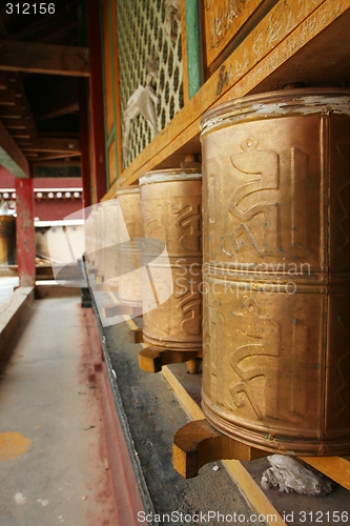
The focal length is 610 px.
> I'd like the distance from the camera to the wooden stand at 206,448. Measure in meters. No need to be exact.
Depth: 1.62 meters.
